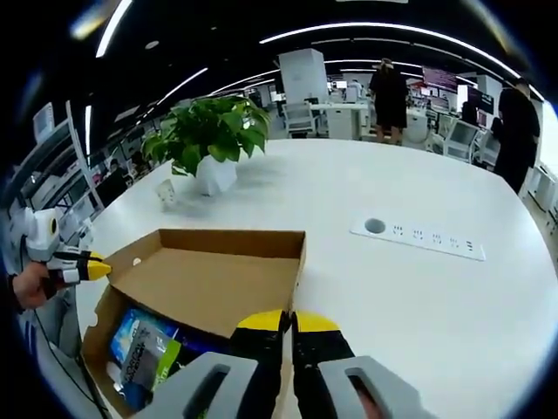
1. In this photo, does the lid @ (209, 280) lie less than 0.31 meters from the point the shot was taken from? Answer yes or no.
Yes.
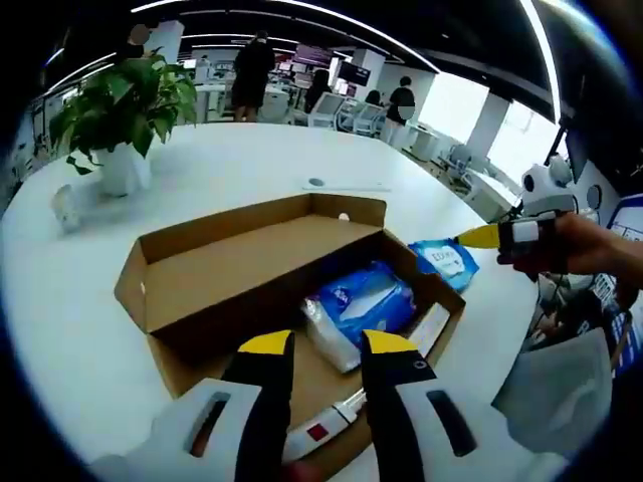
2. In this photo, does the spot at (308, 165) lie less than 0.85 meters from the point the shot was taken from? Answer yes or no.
Yes.
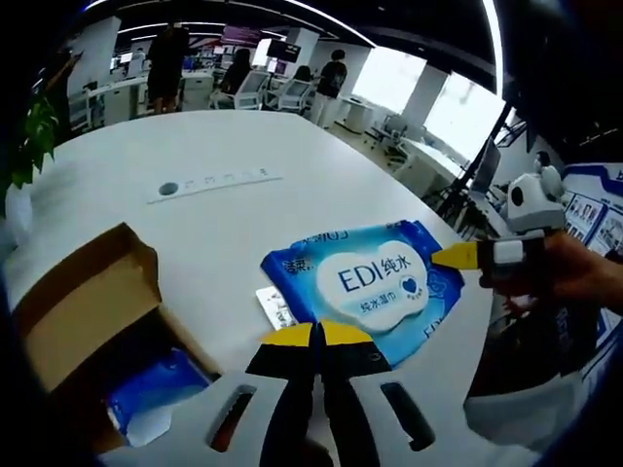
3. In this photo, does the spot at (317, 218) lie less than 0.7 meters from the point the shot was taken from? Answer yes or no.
Yes.
